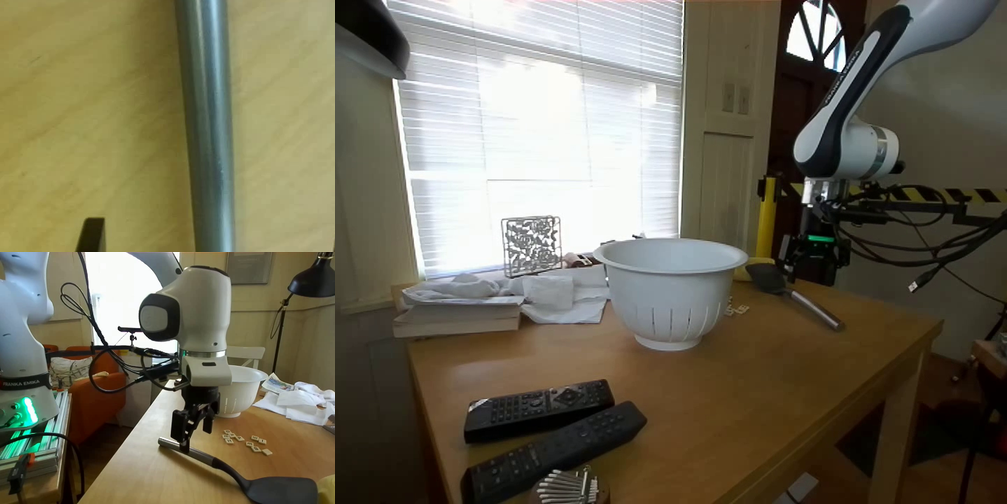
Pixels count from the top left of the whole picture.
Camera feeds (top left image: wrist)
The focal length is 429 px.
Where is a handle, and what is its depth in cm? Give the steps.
Location: (212, 140)
Edge pixels: (188, 146), (232, 144)
Size in pixels = √((232 − 188)² + (146 − 144)²) = 44 px
Physical size ≈ 1.9 cm
Depth = focal length × physical size / size in pixels = 429 × 1.9 / 44 = 18.5 cm
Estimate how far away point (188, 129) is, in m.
0.19
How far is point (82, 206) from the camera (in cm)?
21.6
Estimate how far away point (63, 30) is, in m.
0.19
